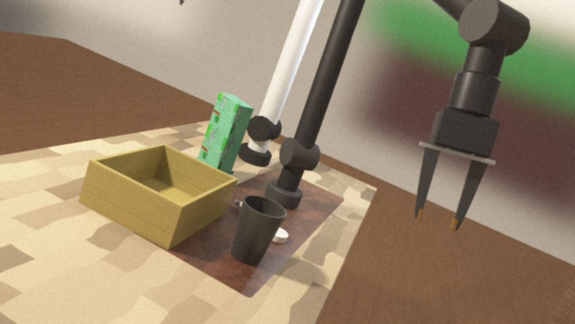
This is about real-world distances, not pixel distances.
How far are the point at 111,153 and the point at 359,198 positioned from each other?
0.673 metres

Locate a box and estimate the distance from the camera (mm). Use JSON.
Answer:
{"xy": [225, 132], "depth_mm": 962}

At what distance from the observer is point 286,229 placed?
897mm

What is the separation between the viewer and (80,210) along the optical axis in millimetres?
686

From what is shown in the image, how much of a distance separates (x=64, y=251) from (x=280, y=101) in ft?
2.339

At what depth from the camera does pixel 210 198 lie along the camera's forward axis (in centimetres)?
75.1

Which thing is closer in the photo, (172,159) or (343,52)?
(172,159)

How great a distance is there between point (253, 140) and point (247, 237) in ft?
1.784

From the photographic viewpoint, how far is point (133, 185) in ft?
2.202

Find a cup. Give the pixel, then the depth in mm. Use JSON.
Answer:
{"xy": [256, 228], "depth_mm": 690}

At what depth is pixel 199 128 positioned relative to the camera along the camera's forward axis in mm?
1349

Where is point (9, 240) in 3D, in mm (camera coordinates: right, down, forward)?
(-344, 97, 562)

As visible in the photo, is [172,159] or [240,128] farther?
[240,128]

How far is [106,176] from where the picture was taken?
2.238 feet

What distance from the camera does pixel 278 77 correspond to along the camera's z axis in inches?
45.85

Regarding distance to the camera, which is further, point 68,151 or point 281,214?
point 68,151

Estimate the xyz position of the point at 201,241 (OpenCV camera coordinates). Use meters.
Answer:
(-0.139, 0.128, 0.731)

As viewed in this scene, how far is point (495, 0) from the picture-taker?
587mm

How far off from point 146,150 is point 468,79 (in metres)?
0.547

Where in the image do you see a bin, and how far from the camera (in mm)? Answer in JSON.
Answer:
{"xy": [151, 205], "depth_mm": 668}
